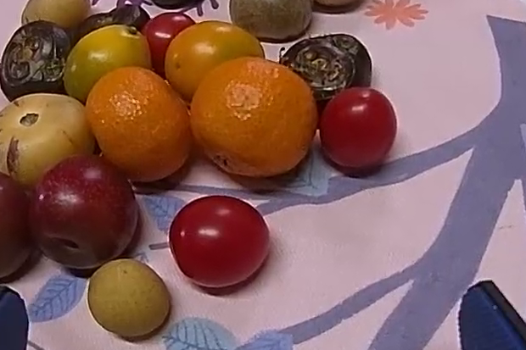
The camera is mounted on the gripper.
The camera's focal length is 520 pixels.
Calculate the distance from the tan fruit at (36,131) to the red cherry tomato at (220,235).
8.7 cm
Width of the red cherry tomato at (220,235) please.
3.2 cm
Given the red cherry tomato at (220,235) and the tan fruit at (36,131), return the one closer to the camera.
The red cherry tomato
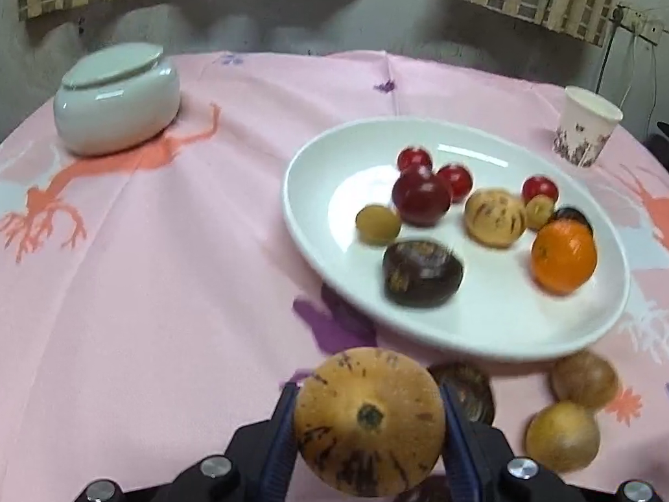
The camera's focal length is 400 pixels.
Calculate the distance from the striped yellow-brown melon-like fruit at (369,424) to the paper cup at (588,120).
40.4 cm
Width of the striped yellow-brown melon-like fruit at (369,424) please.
3.9 cm
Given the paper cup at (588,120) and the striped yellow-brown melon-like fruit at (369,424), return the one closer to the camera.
The striped yellow-brown melon-like fruit
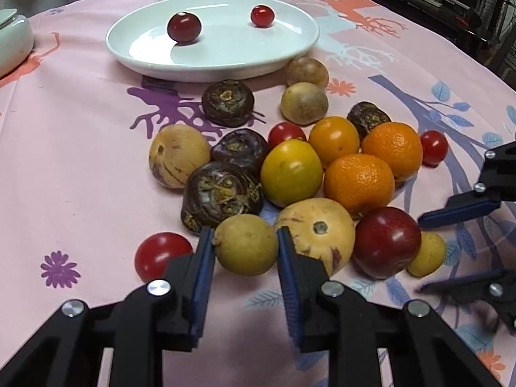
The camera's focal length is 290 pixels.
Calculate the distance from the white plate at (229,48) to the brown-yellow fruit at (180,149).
19.7 cm
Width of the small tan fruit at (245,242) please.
2.5 cm
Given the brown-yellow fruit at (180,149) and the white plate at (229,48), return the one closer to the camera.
The brown-yellow fruit
